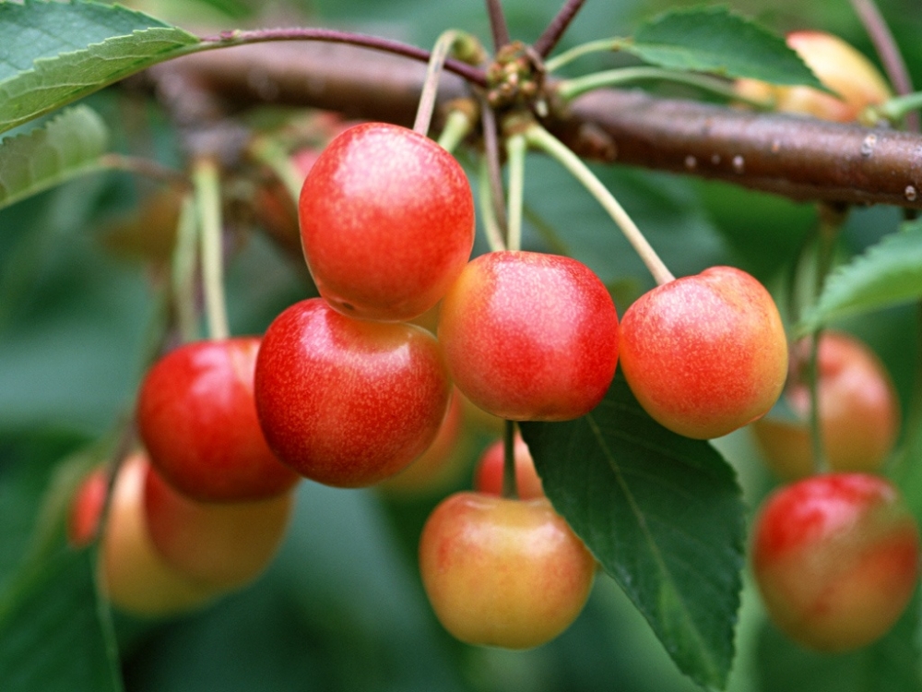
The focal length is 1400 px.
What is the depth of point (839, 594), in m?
0.209
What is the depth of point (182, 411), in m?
0.194
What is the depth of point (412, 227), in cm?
15.6
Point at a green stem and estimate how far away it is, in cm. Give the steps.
Pixel: (647, 75)
Edge pixels: (561, 82), (769, 104)
Span in pixels = sqrt((769 - 561)^2 + (104 - 82)^2) = 209 px
Physical span ≈ 3.1 cm
Depth = focal length * physical span / span in pixels = 1400 * 3.1 / 209 = 20.8 cm
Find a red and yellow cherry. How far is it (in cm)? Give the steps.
Pixel: (385, 222)
Edge pixels: (385, 123), (385, 318)
Span in pixels = 318 - 123 = 195 px
Physical span ≈ 2.2 cm
Depth = focal length * physical span / span in pixels = 1400 * 2.2 / 195 = 15.8 cm
